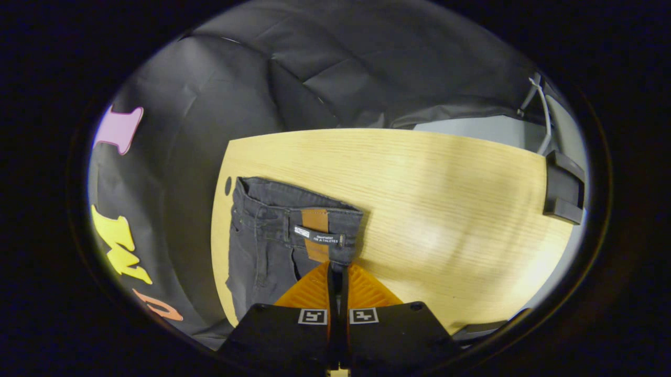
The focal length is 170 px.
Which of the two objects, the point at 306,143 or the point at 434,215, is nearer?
the point at 434,215

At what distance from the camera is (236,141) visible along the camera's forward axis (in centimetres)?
40.2

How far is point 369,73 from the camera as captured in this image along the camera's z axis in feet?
1.750

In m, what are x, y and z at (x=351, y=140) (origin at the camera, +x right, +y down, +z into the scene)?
(0.015, -0.062, 0.167)

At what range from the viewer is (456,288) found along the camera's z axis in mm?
92

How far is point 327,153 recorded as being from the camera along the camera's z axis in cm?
18.4

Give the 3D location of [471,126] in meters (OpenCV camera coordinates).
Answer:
(0.727, -0.408, 0.617)

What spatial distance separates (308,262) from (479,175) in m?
0.190

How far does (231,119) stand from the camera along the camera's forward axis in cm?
43.8

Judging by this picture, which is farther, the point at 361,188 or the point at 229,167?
the point at 229,167

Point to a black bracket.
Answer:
(563,193)

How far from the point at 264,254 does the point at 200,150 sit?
0.462 meters

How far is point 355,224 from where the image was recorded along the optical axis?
0.465 ft

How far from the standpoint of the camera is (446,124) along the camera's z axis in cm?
70.4

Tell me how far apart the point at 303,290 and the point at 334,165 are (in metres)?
0.137

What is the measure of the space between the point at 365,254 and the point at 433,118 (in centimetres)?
93.6

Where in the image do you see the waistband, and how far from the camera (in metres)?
[298, 219], 0.179 metres

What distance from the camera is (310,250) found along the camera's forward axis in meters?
0.164

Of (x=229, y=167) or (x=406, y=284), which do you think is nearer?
(x=406, y=284)
